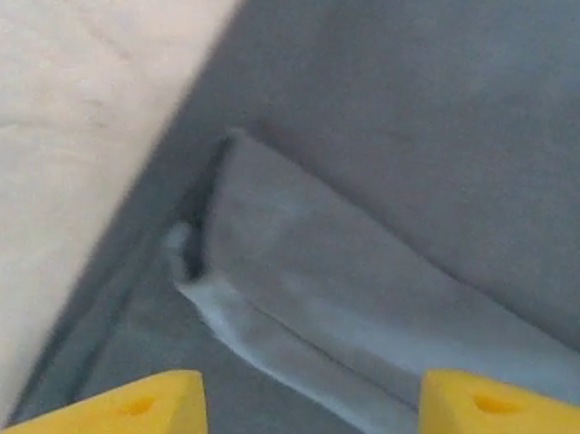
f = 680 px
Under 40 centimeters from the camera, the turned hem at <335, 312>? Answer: Yes.
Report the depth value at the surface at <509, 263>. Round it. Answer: 22 centimeters.
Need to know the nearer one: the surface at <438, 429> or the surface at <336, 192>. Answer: The surface at <438, 429>.
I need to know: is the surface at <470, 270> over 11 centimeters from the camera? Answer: Yes.
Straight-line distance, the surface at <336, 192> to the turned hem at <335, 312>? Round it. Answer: 4 centimeters.
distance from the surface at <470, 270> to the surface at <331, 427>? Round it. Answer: 6 centimeters.
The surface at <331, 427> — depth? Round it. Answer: 21 centimeters.
